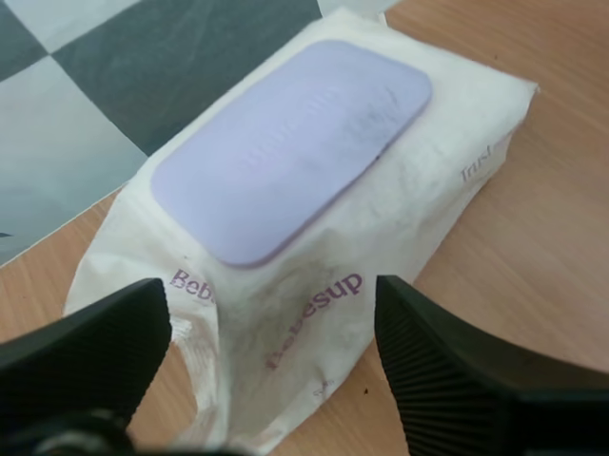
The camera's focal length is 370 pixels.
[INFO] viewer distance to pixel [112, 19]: 19.0cm
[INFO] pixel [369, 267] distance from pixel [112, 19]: 18.3cm
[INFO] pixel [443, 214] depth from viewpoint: 15.2cm
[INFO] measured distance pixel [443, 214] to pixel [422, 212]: 2.0cm
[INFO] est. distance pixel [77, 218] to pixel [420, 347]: 22.5cm
